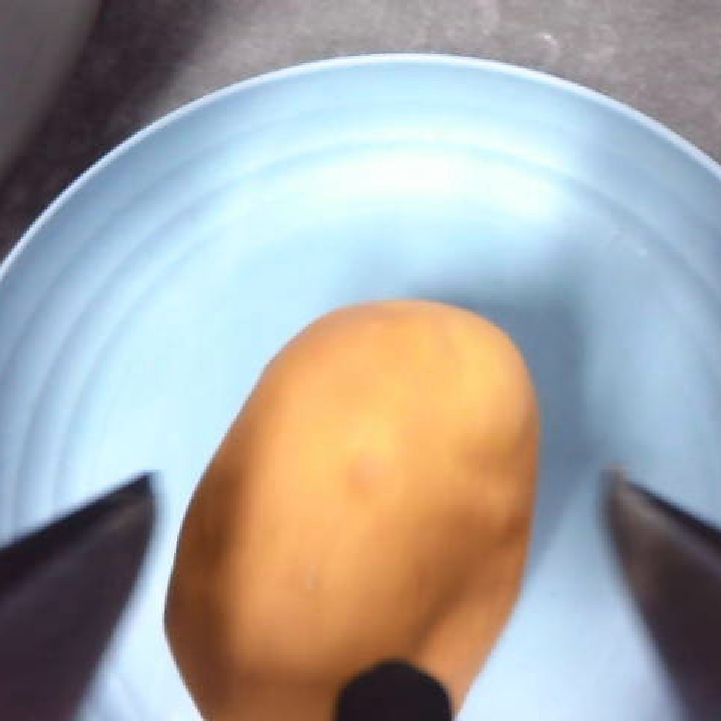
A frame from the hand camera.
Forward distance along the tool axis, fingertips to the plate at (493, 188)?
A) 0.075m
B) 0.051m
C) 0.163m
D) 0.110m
B
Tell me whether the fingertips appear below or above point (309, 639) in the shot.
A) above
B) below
A
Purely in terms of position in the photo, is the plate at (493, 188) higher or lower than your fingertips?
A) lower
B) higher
B
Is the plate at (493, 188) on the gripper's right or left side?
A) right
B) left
A
